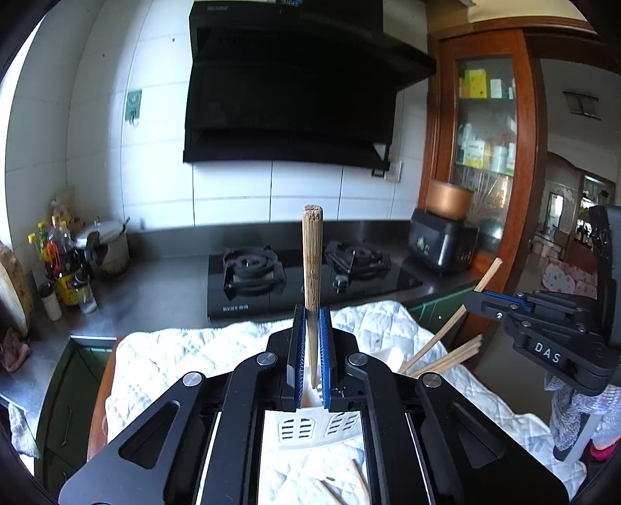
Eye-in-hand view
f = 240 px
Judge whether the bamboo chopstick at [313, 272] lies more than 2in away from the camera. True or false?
True.
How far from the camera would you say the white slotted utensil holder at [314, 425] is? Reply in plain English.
Measured from the camera, the white slotted utensil holder at [314, 425] is 23.5cm away.
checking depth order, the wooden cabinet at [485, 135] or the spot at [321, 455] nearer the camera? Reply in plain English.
In this photo, of the wooden cabinet at [485, 135] and the spot at [321, 455], the one closer to the camera is the spot at [321, 455].
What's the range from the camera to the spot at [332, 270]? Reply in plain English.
The range from the camera to the spot at [332, 270] is 89.7cm.
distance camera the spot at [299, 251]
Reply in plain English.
The camera sees the spot at [299, 251] at a depth of 104.3cm.
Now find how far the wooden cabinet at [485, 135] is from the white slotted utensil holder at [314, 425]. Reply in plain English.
Measured point to point, the white slotted utensil holder at [314, 425] and the wooden cabinet at [485, 135] are 130.9cm apart.
